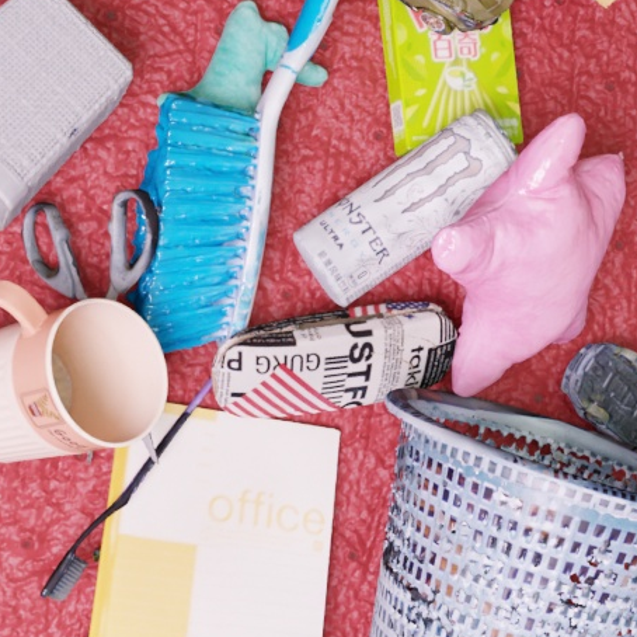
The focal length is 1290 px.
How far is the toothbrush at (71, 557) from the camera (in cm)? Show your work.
Opposite edges: (207, 380), (53, 600)
True span across the line of sight ≈ 16.4 cm
Span in pixels = √((207 − 53)² + (600 − 380)²) = 269 px
Depth = focal length × true span / span in pixels = 1290 × 16.4 / 269 = 78.6 cm
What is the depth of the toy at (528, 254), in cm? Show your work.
Opposite edges: (451, 364), (626, 191)
True span across the line of sight ≈ 15.5 cm
Span in pixels = √((626 − 451)² + (364 − 191)²) = 246 px
Depth = focal length × true span / span in pixels = 1290 × 15.5 / 246 = 81.3 cm
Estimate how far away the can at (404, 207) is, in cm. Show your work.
Opposite edges: (314, 276), (508, 139)
True span across the line of sight ≈ 15.2 cm
Span in pixels = √((508 − 314)² + (276 − 139)²) = 237 px
Depth = focal length × true span / span in pixels = 1290 × 15.2 / 237 = 82.7 cm
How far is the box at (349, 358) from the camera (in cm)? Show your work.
Opposite edges: (211, 383), (457, 338)
True span across the line of sight ≈ 15.8 cm
Span in pixels = √((457 − 211)² + (383 − 338)²) = 250 px
Depth = focal length × true span / span in pixels = 1290 × 15.8 / 250 = 81.5 cm
